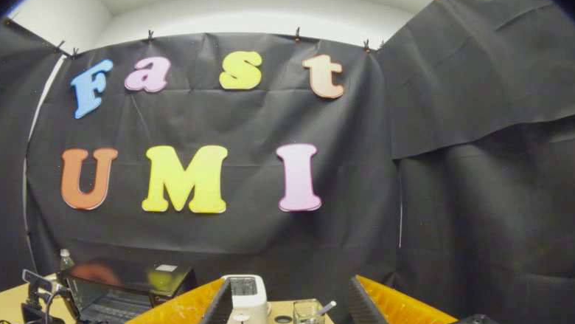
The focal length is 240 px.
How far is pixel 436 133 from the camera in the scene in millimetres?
768

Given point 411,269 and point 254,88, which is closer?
point 411,269

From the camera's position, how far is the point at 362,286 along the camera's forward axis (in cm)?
11.2

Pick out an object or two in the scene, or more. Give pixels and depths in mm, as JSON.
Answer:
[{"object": "toaster", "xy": [245, 302], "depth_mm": 466}]

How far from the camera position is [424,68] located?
0.830 meters

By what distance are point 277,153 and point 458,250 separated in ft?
2.728

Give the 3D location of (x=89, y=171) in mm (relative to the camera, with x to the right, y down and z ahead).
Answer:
(-869, 14, 778)

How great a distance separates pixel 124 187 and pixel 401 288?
129.3cm

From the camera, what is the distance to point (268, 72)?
1.128 metres

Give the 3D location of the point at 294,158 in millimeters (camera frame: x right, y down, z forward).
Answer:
(30, -18, 1013)

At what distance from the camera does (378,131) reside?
107.5cm

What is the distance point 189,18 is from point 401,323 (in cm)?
170.2

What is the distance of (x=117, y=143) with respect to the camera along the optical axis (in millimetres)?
858

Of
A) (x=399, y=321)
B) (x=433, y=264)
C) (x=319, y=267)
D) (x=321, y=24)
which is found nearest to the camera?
(x=399, y=321)

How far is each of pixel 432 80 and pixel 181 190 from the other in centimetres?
115.1

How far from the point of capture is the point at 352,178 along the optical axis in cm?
101.7

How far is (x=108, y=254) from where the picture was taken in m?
0.706

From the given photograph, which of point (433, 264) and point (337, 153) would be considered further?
point (337, 153)
